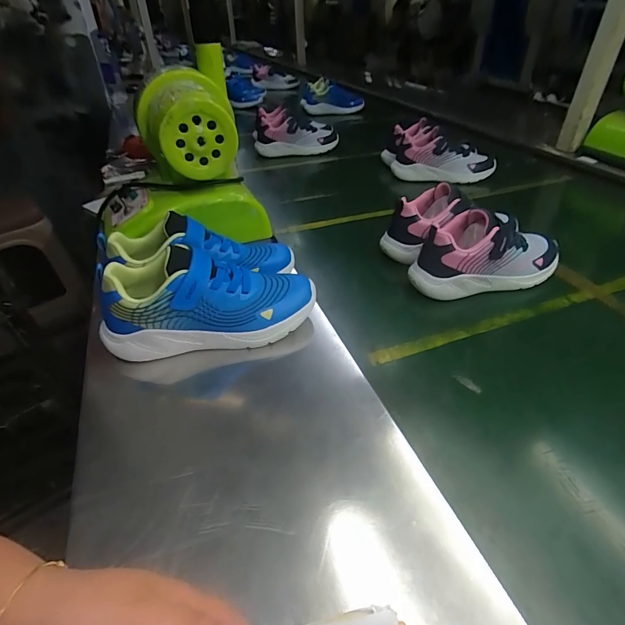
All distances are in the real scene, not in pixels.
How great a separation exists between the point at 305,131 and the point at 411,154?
0.316 metres

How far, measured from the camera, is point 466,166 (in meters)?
0.843

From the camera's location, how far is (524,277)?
1.739 feet

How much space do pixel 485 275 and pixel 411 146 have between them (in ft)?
1.480

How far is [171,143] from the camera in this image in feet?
1.570

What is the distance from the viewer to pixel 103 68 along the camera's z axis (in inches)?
60.61

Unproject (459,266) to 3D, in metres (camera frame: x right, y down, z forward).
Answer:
(0.189, -0.059, 0.499)

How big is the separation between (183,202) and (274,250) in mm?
140

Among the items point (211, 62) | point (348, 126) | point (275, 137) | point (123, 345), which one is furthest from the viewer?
point (348, 126)

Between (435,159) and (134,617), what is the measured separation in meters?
0.877

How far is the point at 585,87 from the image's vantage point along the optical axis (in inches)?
33.58

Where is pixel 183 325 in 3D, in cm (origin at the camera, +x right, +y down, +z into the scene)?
(-13.1, 1.3, 39.5)

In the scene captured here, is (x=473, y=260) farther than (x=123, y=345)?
Yes

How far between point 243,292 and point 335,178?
0.716 meters

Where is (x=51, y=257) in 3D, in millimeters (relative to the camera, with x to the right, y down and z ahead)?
(-936, -197, 1394)

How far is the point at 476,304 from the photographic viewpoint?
539 millimetres

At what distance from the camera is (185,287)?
1.238ft

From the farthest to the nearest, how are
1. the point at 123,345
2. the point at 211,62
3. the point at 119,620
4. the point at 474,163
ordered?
the point at 474,163, the point at 211,62, the point at 123,345, the point at 119,620

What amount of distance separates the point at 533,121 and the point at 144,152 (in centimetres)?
162.5

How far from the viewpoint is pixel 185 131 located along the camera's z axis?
47.8 cm

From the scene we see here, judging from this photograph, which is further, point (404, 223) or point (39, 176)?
point (39, 176)

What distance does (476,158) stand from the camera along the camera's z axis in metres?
0.840

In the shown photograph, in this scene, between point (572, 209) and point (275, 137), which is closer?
point (572, 209)
